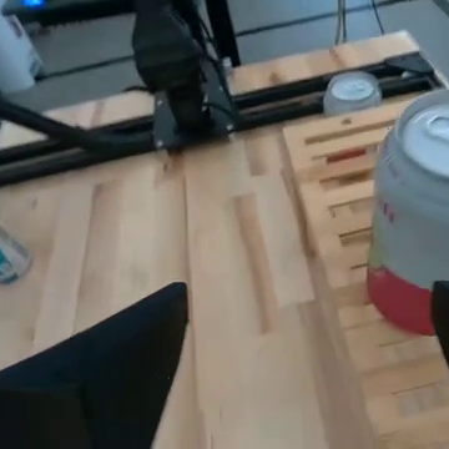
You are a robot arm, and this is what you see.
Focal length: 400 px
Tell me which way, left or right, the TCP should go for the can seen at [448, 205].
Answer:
right
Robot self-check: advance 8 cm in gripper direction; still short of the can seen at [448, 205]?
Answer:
no
